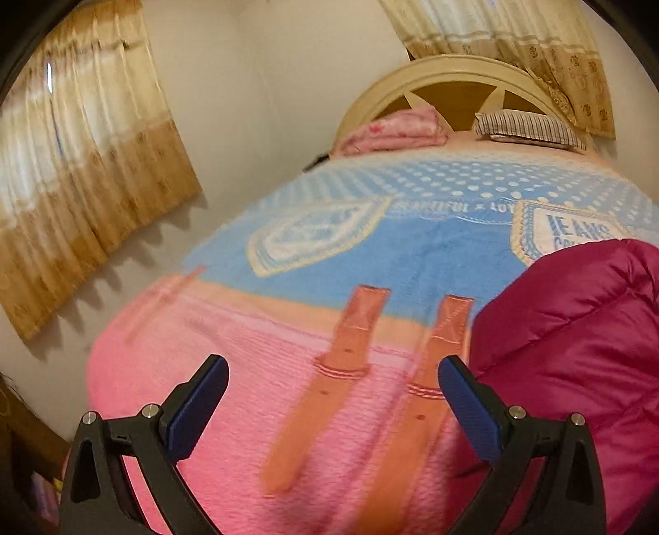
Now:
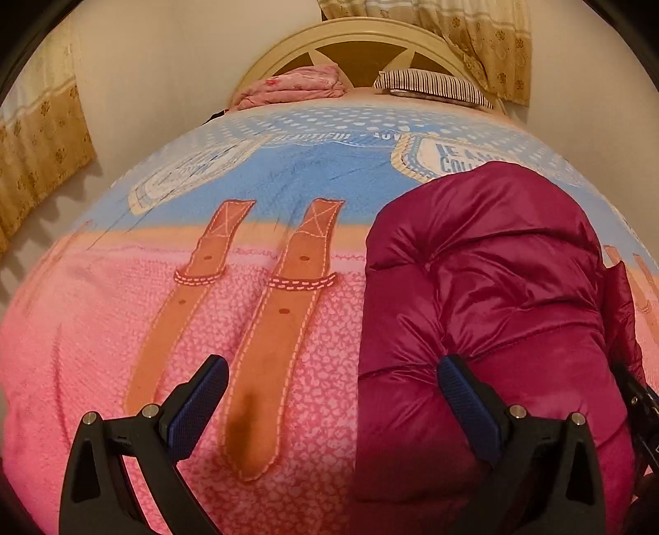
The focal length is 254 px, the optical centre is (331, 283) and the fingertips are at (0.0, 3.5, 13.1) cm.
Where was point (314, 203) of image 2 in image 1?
[446, 301]
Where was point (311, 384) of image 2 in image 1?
[435, 480]
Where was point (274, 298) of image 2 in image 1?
[412, 404]
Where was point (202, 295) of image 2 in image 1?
[346, 390]
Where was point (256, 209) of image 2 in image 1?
[392, 301]
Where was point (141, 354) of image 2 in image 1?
[282, 434]
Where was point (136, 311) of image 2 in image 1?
[274, 391]
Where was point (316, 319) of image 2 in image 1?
[445, 427]
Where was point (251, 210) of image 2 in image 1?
[387, 301]
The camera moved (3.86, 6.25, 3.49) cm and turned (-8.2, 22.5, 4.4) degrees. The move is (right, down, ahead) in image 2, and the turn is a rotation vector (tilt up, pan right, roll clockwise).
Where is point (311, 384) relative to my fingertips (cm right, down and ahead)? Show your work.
Match in image 1: (435, 480)
Lens distortion: too large to triangulate
Depth ≈ 14.5 cm
Right of the camera ≈ -1.2 cm
Down from the camera ≈ 6.1 cm
From the fingertips = (right, down, depth) − fingertips = (-1.2, 6.1, 14.5) − (0.0, 3.5, 13.1) = (-1.2, 2.6, 1.4) cm
Between the fingers? no
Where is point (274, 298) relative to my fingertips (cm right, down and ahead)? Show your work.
Match in image 1: (412, 404)
Lens distortion: too large to triangulate
Depth ≈ 19.2 cm
Right of the camera ≈ -4.5 cm
Down from the camera ≈ 1.1 cm
From the fingertips = (right, down, depth) − fingertips = (-4.5, 1.1, 19.2) − (0.0, 3.5, 13.1) = (-4.5, -2.4, 6.1) cm
Between the fingers? no
